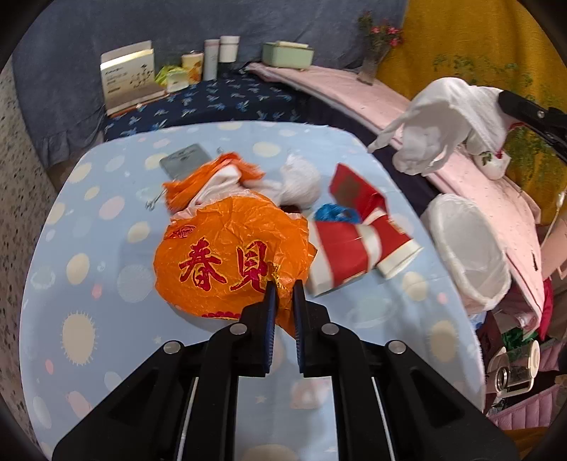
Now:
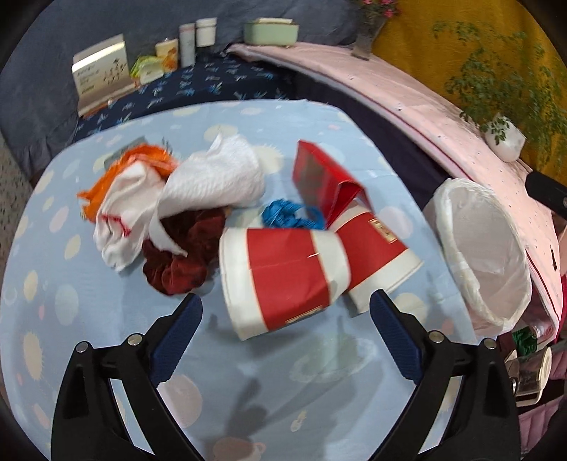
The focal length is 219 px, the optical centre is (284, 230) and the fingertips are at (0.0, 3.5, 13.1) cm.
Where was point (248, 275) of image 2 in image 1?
[322, 249]
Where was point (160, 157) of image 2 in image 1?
[245, 163]
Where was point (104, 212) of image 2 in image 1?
[199, 201]
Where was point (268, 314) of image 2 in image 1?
[336, 274]
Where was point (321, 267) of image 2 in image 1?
[364, 246]
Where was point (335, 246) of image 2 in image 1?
[371, 233]
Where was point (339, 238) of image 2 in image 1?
[374, 228]
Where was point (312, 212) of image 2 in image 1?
[349, 213]
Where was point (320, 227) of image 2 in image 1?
[357, 223]
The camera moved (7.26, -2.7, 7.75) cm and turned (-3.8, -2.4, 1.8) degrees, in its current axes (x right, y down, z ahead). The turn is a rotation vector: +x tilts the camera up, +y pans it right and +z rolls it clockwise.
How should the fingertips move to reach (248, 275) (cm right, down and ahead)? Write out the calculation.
In image 1: (322, 249)
Lens distortion: small
With the camera's turn undone = (322, 249) rotated by (3.8, 2.4, -1.8) degrees = (332, 233)
Shift in x = 332 - 248 = 84 px
Pixels from centre = 332 - 284 = 48 px
Depth = (focal length * move right - pixels from centre * move ahead) / shift = (219 * 7.26 - 48 * 7.75) / 84 = (1589.94 - 372) / 84 = 1217.94 / 84 = 14.5 cm
Right of the camera = (x - centre x) * depth / focal length = (248 - 284) * 14.5 / 219 = -2.4 cm
Down from the camera = (y - centre y) * depth / focal length = (275 - 230) * 14.5 / 219 = 3.0 cm
From the fingertips = (right, down, depth) - fingertips = (-2.4, 3.0, 14.5) - (0.0, 3.5, 13.1) = (-2.4, -0.5, 1.4) cm
If I closed now, would that point be between the fingertips? no
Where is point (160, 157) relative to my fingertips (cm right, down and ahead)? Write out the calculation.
In image 1: (245, 163)
Lens distortion: too large to triangulate
Depth: about 16.4 cm
Right of the camera: about -11.0 cm
Down from the camera: about -6.5 cm
From the fingertips = (right, down, depth) - fingertips = (-11.0, -6.5, 16.4) - (0.0, 3.5, 13.1) = (-11.0, -10.0, 3.3) cm
If I closed now, would that point be between the fingertips? no
